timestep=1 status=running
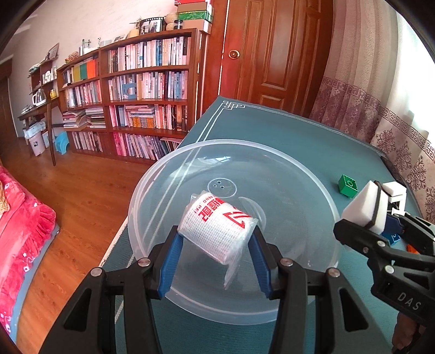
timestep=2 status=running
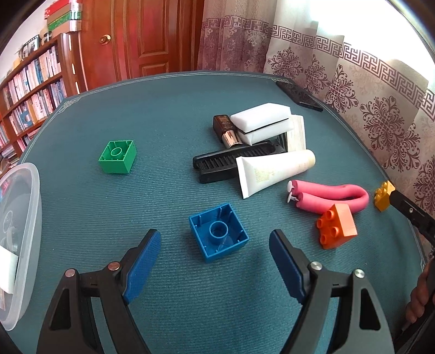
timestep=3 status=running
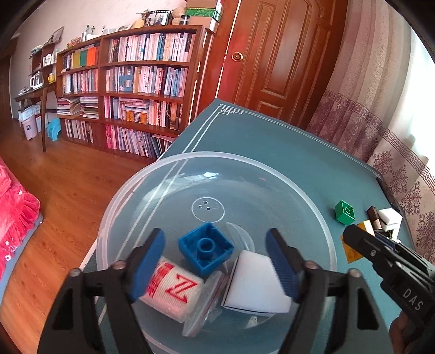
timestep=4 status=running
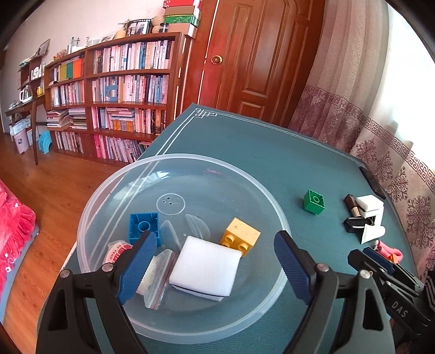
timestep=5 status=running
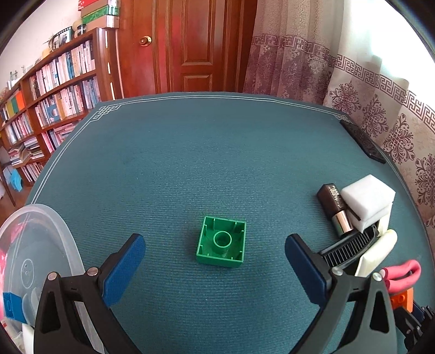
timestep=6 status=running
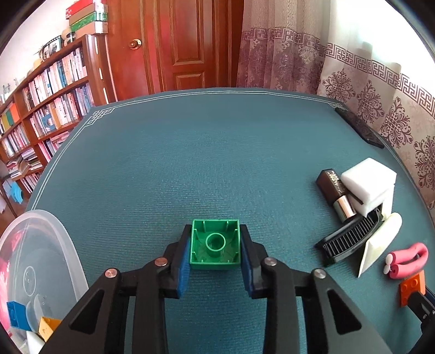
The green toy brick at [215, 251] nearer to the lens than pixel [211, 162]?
Yes
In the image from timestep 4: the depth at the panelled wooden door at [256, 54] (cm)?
89.5 centimetres
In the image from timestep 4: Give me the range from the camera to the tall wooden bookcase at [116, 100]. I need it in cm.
103.3 centimetres
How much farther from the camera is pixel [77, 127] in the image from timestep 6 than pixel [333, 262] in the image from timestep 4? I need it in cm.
11.1 centimetres
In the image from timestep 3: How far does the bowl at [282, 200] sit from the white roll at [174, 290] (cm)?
16.3 centimetres
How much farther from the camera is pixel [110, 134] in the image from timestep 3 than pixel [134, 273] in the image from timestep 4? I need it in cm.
119.4 centimetres
